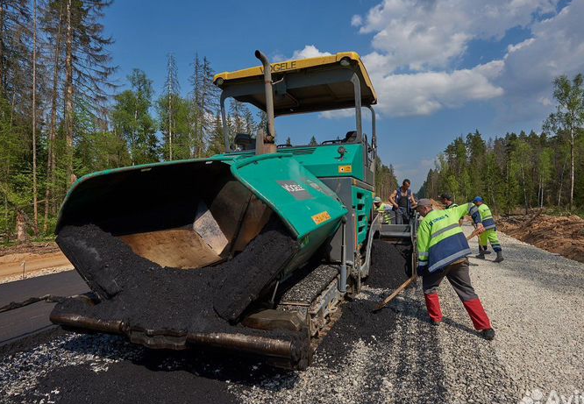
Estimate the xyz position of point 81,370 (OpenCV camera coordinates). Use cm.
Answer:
(-171, 137, 283)

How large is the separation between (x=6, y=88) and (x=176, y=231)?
65.4 feet

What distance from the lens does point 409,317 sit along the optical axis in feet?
13.4

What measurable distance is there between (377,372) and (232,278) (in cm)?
147

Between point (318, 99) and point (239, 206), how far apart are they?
2.45 m

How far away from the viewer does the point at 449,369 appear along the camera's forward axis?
2823 mm

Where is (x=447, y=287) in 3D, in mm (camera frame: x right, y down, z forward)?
(2518, 1389, 5523)

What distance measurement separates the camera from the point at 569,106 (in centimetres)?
2527

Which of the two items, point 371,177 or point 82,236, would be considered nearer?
point 82,236

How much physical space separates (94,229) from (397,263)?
14.2 feet

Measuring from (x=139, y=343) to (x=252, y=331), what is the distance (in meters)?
0.77

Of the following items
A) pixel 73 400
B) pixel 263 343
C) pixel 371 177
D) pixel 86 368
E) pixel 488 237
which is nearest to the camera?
pixel 263 343

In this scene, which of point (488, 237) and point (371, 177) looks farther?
point (488, 237)

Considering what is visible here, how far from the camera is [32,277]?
7.39 meters

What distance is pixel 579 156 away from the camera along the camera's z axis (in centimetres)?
3711

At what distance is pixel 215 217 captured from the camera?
356 cm

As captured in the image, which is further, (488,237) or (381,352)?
(488,237)

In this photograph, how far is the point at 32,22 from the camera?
14.8m

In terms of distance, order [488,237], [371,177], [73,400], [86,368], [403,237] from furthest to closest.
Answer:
[488,237] > [403,237] > [371,177] > [86,368] > [73,400]

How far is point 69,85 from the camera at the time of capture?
1575 cm

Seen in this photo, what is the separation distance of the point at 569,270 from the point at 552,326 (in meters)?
4.27

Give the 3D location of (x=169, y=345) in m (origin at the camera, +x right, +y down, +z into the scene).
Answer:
(-0.77, 0.91, 2.18)

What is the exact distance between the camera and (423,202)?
4.20 meters
